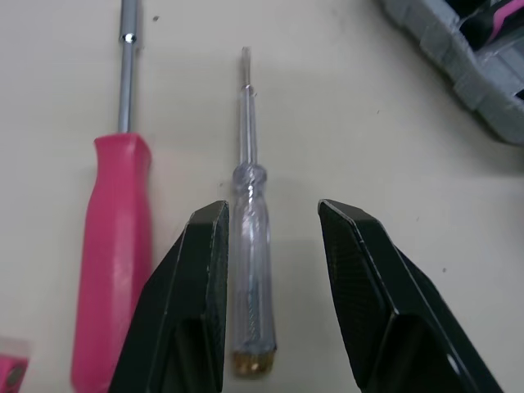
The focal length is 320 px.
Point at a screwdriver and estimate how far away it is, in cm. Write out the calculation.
Location: (115, 270)
Endpoints: (92, 195), (147, 200)
Span in pixels = √((147 - 92)² + (200 - 195)²) = 55 px
Actual span ≈ 1.8 cm
Distance from the camera = focal length × actual span / span in pixels = 320 × 1.8 / 55 = 10.5 cm
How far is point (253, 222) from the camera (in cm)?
11.0
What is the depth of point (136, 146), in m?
0.11
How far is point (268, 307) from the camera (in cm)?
10.2
